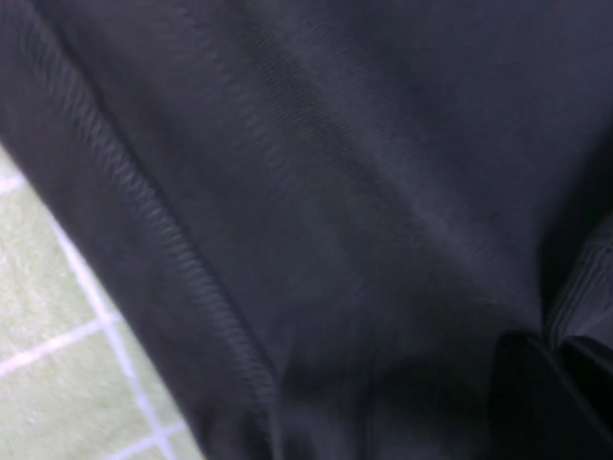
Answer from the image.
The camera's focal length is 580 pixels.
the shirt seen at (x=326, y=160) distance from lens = 0.158 metres
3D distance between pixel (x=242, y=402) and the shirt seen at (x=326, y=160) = 0.071 metres
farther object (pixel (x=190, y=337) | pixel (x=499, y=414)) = pixel (x=190, y=337)
